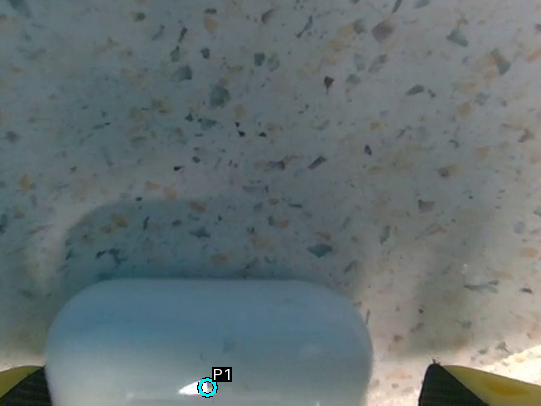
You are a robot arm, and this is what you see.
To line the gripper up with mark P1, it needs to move 6 millimetres left.
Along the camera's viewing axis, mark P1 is 79 millimetres out.
